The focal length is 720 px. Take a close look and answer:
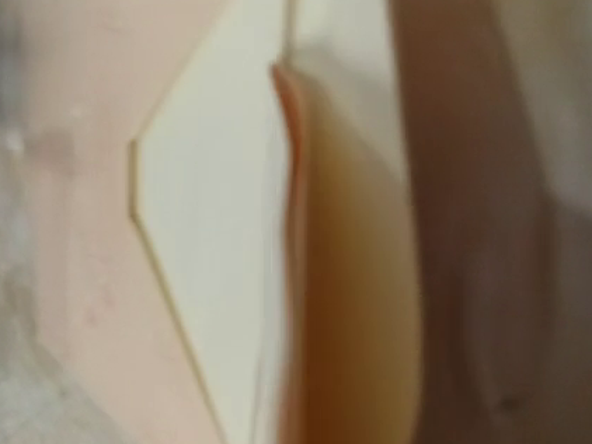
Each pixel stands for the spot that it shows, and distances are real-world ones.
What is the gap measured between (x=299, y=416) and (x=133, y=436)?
0.282 feet

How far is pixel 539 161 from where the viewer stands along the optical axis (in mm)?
82

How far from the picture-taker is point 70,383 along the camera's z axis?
0.222m

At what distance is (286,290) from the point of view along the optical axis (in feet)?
0.398

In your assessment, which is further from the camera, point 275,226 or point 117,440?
point 117,440

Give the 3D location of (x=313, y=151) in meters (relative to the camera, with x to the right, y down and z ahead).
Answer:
(0.003, -0.011, 0.110)

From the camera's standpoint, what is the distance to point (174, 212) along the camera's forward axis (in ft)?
0.480

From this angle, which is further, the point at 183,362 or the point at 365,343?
the point at 183,362

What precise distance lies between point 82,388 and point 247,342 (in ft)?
0.334

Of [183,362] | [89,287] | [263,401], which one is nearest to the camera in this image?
[263,401]

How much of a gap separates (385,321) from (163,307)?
0.226ft

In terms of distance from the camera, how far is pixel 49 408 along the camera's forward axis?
248 millimetres

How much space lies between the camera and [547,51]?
7.8 centimetres

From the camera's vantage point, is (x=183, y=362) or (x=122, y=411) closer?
(x=183, y=362)

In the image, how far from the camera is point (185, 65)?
5.19 inches

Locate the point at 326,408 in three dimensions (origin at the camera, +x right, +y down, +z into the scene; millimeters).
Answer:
(5, 31, 118)

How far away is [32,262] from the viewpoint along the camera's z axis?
0.223m

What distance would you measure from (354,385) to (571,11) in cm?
6.6

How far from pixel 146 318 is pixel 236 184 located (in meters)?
0.056

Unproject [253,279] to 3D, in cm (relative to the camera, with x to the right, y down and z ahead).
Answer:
(-0.8, 1.1, 13.1)

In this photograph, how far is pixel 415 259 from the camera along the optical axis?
0.329ft

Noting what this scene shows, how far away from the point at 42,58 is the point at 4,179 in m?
0.060

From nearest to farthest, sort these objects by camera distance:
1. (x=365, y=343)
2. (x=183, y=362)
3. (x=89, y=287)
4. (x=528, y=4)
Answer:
(x=528, y=4)
(x=365, y=343)
(x=183, y=362)
(x=89, y=287)
